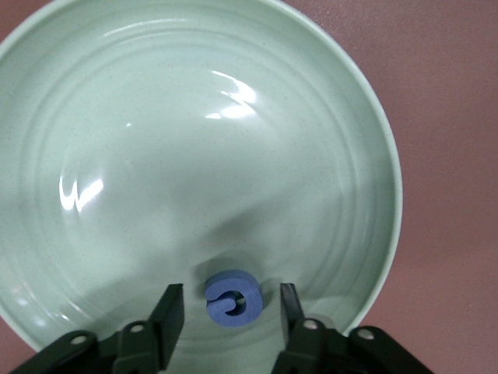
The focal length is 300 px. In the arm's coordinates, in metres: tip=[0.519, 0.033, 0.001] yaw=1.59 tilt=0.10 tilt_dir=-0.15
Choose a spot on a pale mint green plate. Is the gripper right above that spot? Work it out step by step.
Pale mint green plate: pixel (189, 139)
Going straight down, the gripper lands at: (231, 297)
Offset right in the image ≈ -0.018 m
Offset up in the image ≈ 0.085 m
Image right, in the arm's axes = (cos(yaw), sin(yaw)) = (cos(1.59), sin(1.59)) = (-0.019, 1.000)
Image up, in the arm's axes = (-sin(yaw), cos(yaw)) = (-1.000, -0.019)
Move = offset right × image right + offset up × image up = -0.018 × (-0.019, 1.000) + 0.085 × (-1.000, -0.019) = (-0.085, -0.020) m
Goal = tip + move = (0.519, 0.033) + (-0.085, -0.020) = (0.434, 0.013) m
Distance to move = √((-0.085)² + (-0.020)²) = 0.087 m
Lined up (within 0.02 m)? 0.087 ≥ 0.02, so no
